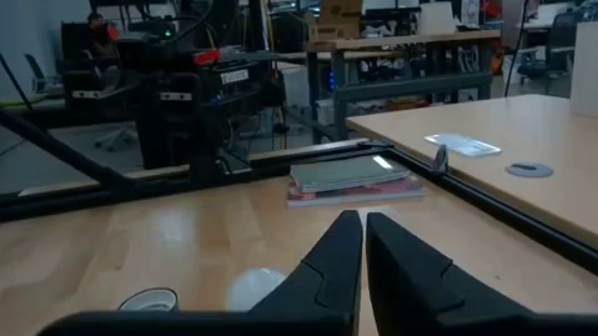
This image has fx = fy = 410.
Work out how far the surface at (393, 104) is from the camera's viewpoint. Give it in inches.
93.4 inches

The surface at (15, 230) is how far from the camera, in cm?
64.8 centimeters

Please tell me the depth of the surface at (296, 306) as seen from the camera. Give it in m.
0.061 meters

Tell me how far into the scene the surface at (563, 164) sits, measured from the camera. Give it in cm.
68.1 centimeters

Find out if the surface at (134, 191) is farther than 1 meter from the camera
No

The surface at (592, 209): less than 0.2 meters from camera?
No

